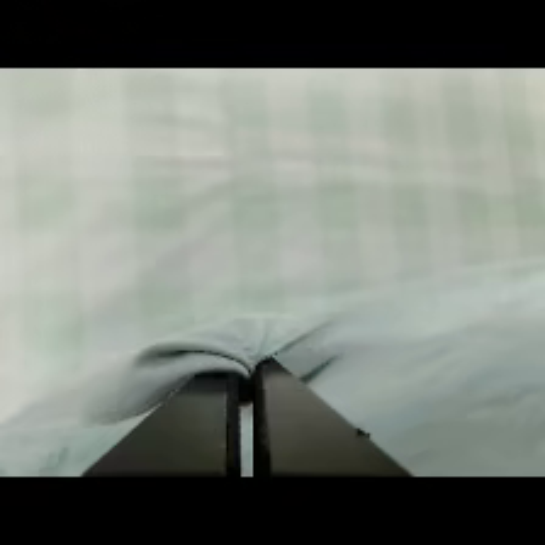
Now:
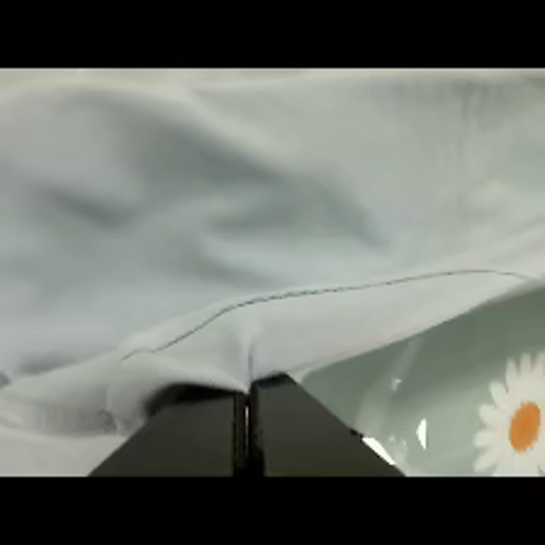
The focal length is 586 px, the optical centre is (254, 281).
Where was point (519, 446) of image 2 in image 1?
out of view
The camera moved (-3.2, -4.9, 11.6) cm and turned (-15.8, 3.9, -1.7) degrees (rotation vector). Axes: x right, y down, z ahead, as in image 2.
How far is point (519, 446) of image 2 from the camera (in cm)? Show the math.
Same point in image 1: out of view, so can't triangulate
Depth ≈ 45.7 cm
